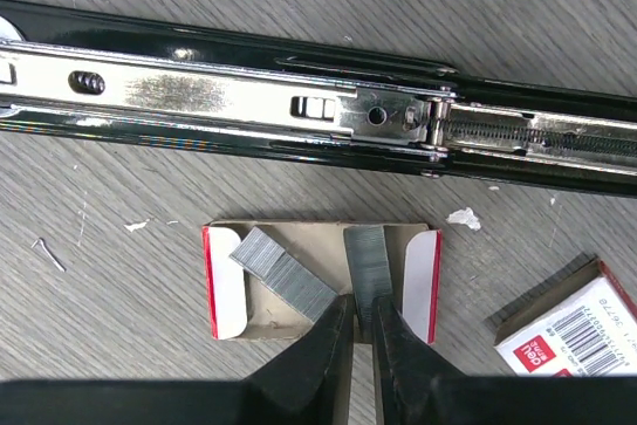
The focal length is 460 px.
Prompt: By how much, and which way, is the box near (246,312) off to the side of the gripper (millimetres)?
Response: Left by 38 millimetres

